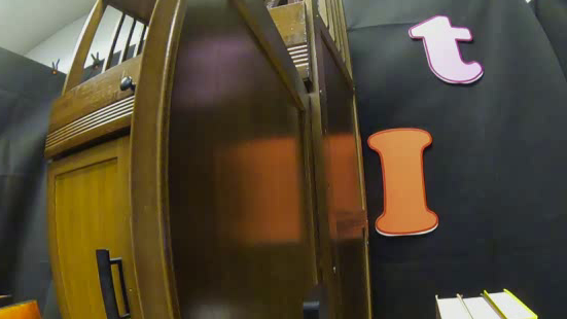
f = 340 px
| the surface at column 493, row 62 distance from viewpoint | 834 mm |
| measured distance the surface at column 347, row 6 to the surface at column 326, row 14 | 590 mm |
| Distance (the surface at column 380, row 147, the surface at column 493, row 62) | 493 mm |
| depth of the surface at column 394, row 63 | 936 mm |
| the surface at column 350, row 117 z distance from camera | 661 mm |
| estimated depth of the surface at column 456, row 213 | 778 mm |
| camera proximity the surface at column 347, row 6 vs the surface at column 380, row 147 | the surface at column 380, row 147 |
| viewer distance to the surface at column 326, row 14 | 563 mm |
